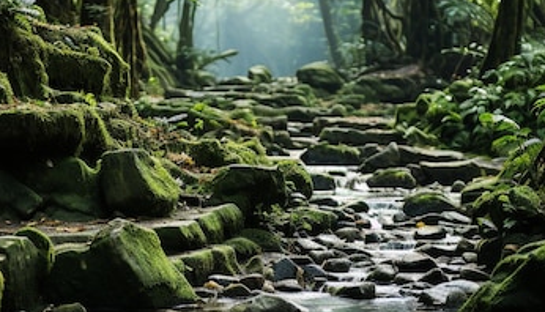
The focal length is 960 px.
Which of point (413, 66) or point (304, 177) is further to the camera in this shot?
point (413, 66)

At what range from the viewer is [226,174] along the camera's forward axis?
1045cm

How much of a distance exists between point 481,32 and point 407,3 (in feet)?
8.01

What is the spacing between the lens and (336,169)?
54.1ft

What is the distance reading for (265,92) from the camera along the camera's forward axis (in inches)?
1019

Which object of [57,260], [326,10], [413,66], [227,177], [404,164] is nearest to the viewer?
[57,260]

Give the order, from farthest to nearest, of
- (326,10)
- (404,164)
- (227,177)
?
(326,10) > (404,164) > (227,177)

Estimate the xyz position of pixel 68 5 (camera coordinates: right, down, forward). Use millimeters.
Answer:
(-3163, -2332, 14841)

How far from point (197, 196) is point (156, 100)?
7.76 m

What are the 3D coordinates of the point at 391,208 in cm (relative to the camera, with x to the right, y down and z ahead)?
(158, 70, 1267)

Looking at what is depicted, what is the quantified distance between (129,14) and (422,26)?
40.3ft

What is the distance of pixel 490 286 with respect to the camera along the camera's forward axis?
6.34 metres

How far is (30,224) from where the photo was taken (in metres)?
8.15

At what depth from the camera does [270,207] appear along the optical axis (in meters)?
10.8

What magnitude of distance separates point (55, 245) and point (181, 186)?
3.38m

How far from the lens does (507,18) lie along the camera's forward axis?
19372 millimetres

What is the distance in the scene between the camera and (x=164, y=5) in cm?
3255

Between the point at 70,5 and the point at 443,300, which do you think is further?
the point at 70,5

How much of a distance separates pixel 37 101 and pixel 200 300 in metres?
3.66

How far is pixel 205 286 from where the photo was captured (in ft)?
26.6

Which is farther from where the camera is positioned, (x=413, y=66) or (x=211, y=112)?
(x=413, y=66)

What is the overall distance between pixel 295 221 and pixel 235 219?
1.26 meters

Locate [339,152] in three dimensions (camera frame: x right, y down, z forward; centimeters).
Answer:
(121, -7, 1731)
